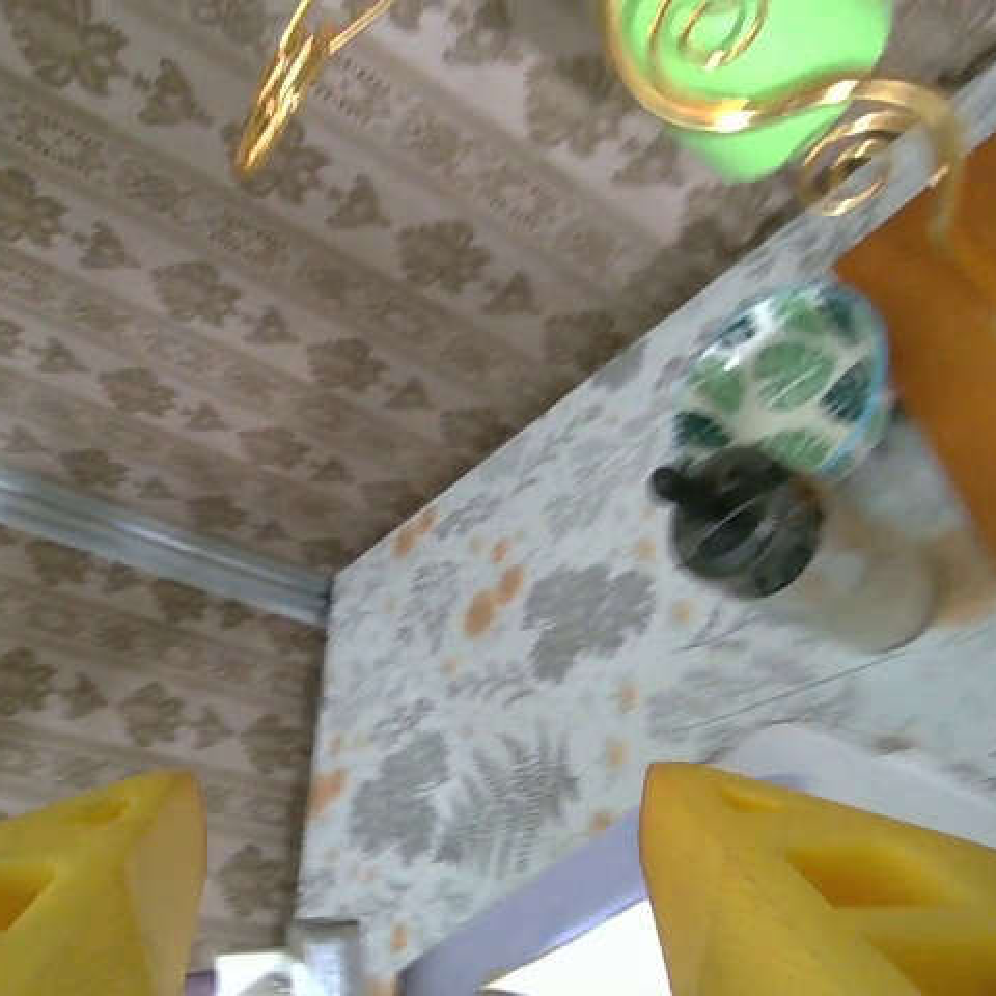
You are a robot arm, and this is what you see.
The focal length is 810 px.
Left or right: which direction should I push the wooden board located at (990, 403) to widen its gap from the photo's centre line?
right
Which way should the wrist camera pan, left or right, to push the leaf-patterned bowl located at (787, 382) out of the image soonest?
left
